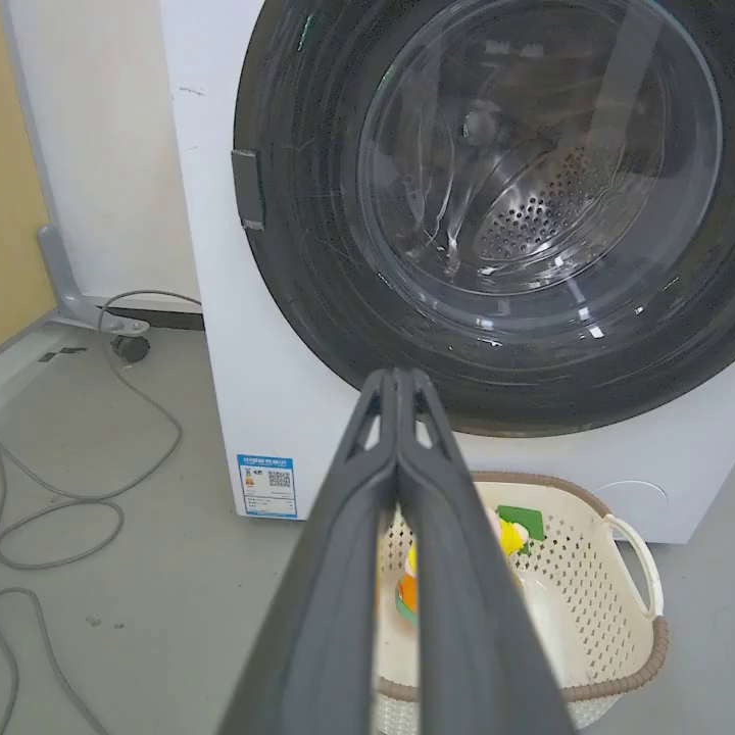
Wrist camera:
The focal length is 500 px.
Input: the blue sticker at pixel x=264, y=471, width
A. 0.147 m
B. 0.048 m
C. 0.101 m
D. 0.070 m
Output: D
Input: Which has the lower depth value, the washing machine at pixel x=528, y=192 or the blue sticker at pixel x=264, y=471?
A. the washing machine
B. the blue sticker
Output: A
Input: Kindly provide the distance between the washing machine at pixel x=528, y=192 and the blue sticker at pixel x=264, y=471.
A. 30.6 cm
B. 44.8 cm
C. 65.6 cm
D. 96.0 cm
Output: B
